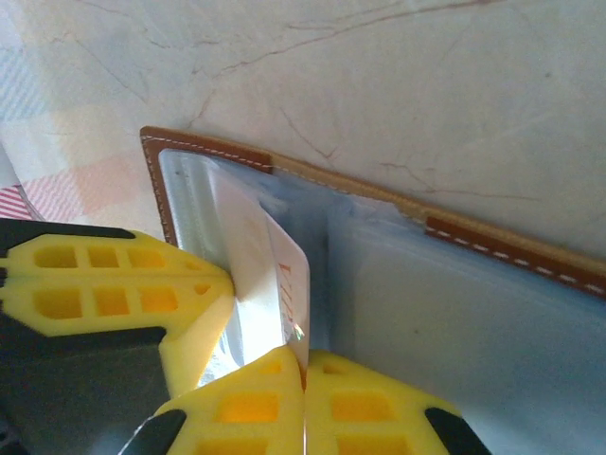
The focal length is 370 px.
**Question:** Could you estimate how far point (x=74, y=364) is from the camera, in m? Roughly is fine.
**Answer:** 0.08 m.

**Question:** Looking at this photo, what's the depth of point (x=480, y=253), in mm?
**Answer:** 62 mm.

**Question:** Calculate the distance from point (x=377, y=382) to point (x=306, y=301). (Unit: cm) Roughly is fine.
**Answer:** 2 cm.

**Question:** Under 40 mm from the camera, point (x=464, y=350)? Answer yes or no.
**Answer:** No.

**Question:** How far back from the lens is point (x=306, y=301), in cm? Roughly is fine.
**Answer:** 8 cm.

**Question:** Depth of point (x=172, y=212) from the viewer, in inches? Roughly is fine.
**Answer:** 5 in.

